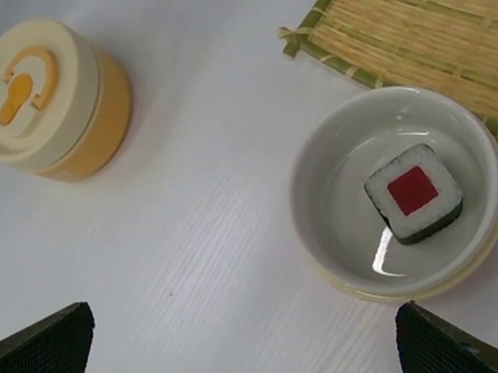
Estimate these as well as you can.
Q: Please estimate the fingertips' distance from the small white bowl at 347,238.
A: The small white bowl at 347,238 is 0.171 m away.
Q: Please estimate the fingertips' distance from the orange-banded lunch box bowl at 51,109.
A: The orange-banded lunch box bowl at 51,109 is 0.288 m away.
